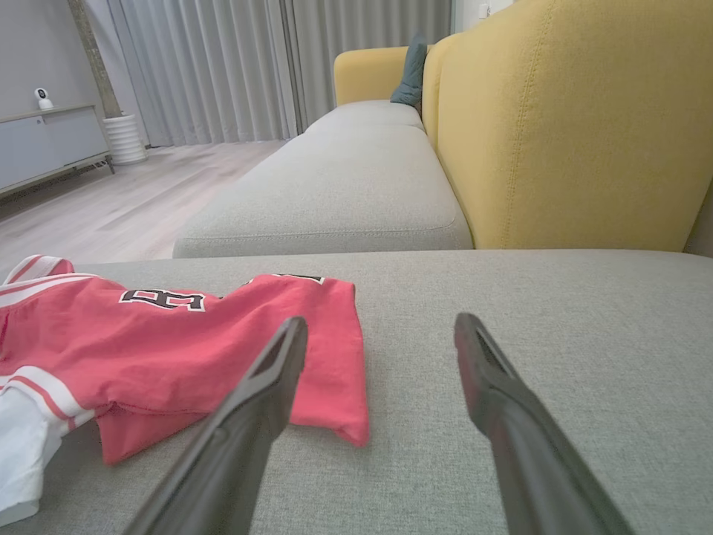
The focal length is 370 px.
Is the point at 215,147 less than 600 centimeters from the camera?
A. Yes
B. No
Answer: A
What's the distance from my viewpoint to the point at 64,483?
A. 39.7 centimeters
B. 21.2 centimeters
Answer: B
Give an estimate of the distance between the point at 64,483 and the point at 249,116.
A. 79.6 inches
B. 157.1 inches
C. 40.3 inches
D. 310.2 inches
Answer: B
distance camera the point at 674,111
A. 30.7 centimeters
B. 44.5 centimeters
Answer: B
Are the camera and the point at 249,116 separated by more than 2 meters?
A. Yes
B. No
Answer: A
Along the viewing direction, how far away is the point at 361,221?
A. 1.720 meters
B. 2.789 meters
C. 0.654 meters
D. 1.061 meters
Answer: C
